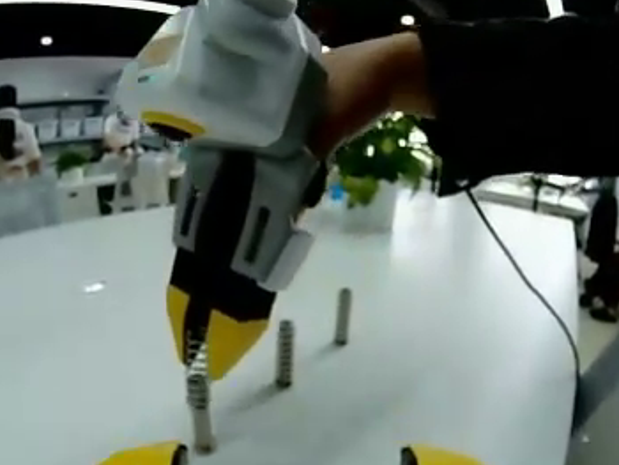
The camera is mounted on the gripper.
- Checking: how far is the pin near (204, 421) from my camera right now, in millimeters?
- ~205 millimeters
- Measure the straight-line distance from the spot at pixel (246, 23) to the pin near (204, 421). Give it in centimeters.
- ~21.5 centimeters
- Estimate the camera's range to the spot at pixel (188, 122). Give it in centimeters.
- ~13.2 centimeters
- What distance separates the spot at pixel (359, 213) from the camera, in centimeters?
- ~94.1 centimeters
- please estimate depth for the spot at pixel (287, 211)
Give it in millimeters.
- ~169 millimeters
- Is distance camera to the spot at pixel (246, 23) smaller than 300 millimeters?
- yes
